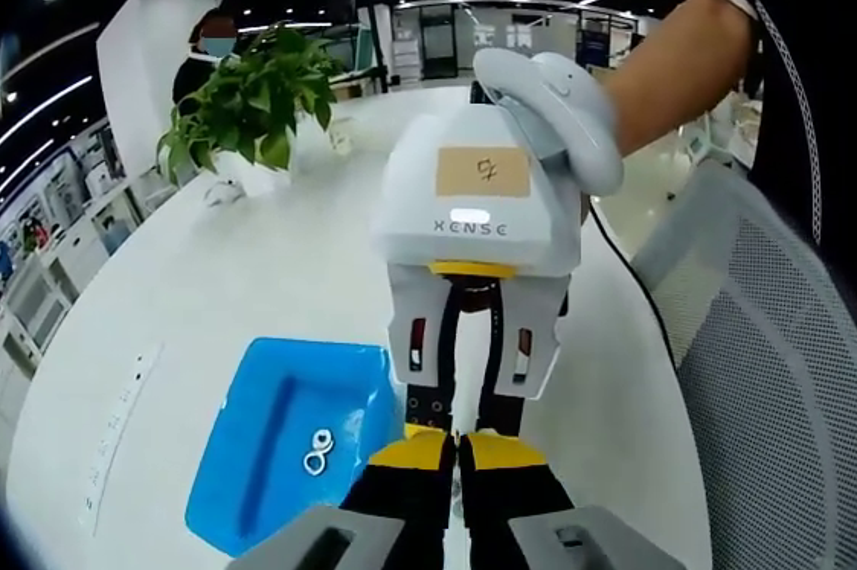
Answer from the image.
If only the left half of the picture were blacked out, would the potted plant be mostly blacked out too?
Yes
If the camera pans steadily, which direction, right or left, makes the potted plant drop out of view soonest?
Right
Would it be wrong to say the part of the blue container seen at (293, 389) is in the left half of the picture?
No
